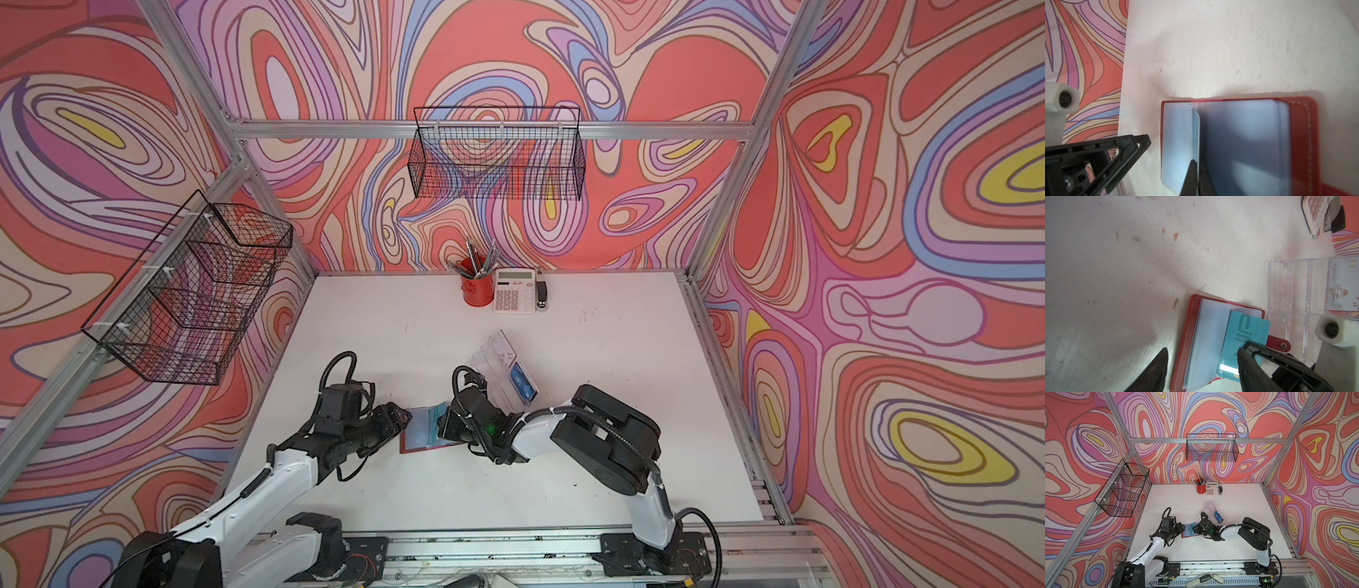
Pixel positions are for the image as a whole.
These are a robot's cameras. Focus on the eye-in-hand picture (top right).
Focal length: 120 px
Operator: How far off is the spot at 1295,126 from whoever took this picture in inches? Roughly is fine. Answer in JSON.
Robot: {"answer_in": 3}
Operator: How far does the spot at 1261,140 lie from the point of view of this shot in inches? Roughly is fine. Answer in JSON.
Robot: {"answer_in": 3}
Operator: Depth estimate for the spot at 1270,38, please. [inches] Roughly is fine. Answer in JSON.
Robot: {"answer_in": 3}
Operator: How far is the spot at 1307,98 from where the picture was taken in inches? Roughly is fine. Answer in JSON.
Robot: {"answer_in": 3}
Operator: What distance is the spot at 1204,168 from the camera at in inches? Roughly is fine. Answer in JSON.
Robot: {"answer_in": 3}
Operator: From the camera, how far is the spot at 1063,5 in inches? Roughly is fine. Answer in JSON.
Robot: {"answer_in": 13}
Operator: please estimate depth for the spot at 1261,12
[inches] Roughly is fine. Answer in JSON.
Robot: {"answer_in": 3}
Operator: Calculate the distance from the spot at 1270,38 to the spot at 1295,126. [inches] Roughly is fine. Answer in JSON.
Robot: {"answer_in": 2}
